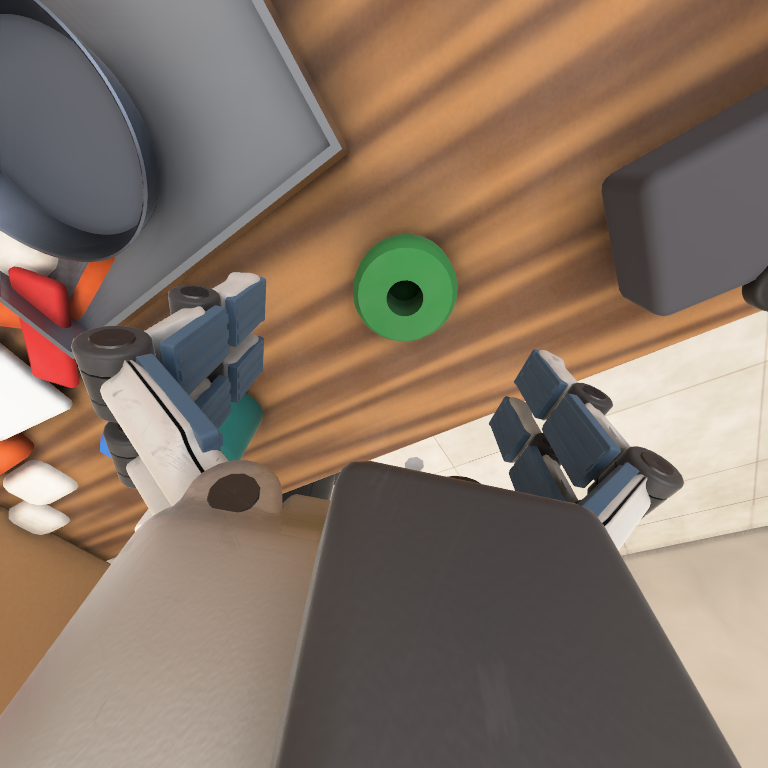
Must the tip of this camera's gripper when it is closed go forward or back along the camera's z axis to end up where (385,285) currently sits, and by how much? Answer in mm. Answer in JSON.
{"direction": "forward", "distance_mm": 83}

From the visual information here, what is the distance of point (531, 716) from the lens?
0.066 feet

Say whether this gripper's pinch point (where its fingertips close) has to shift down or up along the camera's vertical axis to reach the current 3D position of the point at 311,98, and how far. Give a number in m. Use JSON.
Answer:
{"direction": "up", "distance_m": 0.150}

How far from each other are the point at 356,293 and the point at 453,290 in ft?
0.242

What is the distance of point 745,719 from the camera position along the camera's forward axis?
1.282 metres

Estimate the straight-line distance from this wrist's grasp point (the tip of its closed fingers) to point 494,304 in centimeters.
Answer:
16.7

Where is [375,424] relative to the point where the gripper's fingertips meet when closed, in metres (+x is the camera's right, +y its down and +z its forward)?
(-0.014, 0.058, 0.211)

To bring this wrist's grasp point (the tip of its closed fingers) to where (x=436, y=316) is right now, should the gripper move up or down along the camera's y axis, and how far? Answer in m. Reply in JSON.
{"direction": "up", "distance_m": 0.041}

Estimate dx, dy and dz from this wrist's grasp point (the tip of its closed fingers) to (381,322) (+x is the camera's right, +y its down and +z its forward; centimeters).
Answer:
(-0.6, -3.7, 10.0)

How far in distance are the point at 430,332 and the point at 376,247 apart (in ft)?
0.252

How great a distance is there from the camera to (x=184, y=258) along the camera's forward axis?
10.20 inches

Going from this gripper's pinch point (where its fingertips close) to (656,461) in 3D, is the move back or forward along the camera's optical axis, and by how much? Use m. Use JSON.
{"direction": "back", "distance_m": 0.059}

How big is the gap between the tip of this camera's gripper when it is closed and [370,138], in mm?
170

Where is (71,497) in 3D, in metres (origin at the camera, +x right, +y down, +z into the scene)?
(-0.469, 0.170, 0.468)

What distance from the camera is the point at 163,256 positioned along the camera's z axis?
0.259 meters

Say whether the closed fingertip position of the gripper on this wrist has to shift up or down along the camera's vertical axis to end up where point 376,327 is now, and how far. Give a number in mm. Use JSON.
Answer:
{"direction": "up", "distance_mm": 34}

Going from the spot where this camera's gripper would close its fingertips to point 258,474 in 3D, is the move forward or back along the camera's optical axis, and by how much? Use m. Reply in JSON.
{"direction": "back", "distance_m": 0.094}

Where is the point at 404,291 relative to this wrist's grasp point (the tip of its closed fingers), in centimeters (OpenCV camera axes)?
(1.4, -6.8, 12.0)

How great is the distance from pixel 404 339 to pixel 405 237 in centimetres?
7.6

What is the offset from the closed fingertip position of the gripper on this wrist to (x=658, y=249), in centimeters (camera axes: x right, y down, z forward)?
(15.3, -6.5, 2.9)
